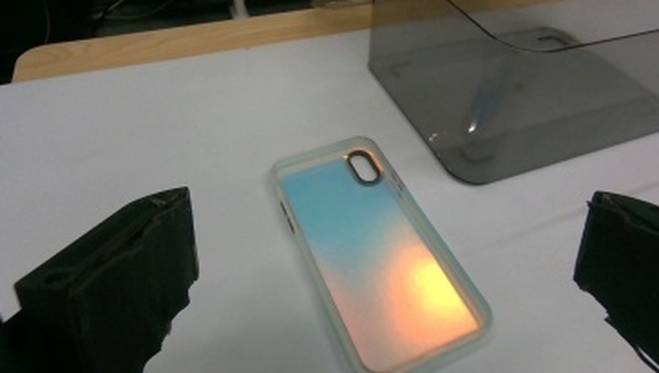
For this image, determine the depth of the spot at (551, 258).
It's roughly 218 mm from the lens.
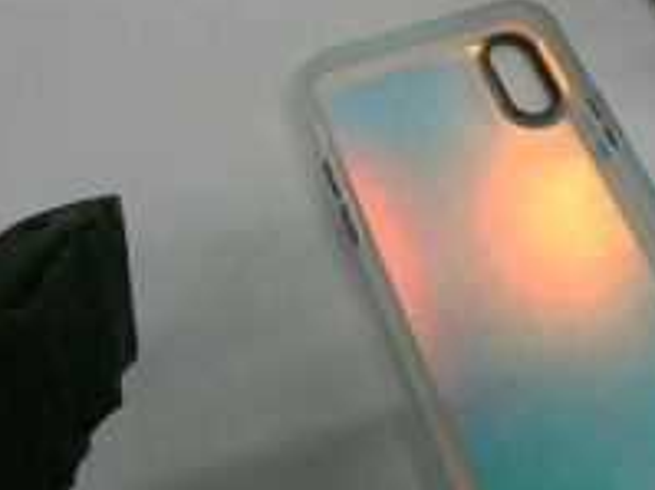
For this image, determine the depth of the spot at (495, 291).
It's roughly 167 mm from the lens.
